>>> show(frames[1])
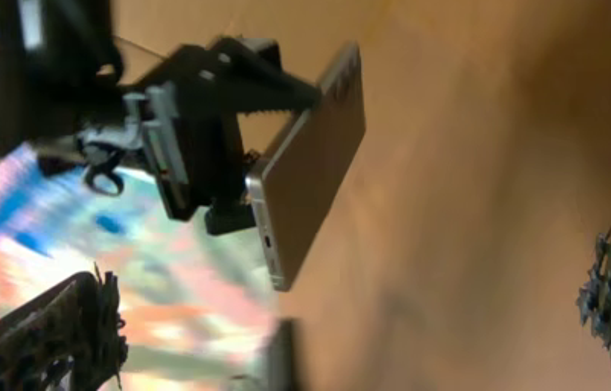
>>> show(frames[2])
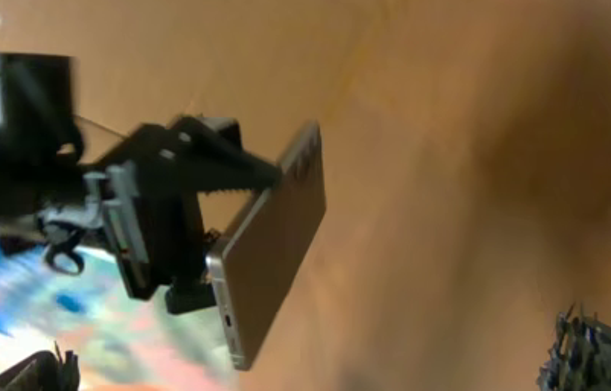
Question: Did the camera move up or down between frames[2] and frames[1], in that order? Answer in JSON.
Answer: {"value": "down"}

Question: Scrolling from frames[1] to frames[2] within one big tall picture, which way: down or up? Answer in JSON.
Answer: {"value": "up"}

